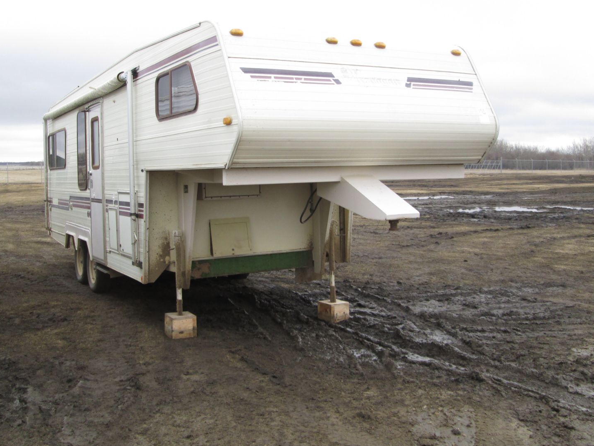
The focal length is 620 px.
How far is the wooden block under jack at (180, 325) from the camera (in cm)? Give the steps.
Opposite edges: (164, 325), (196, 325)
True size ≈ 35.3 cm
Size in the image = 196 − 164 = 32 px
Depth = focal length × true size ÷ size in the image = 620 × 35.3 ÷ 32 = 683.9 cm
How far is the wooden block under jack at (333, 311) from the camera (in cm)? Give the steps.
Opposite edges: (317, 311), (349, 311)
True size ≈ 37.6 cm
Size in the image = 349 − 317 = 32 px
Depth = focal length × true size ÷ size in the image = 620 × 37.6 ÷ 32 = 728.5 cm
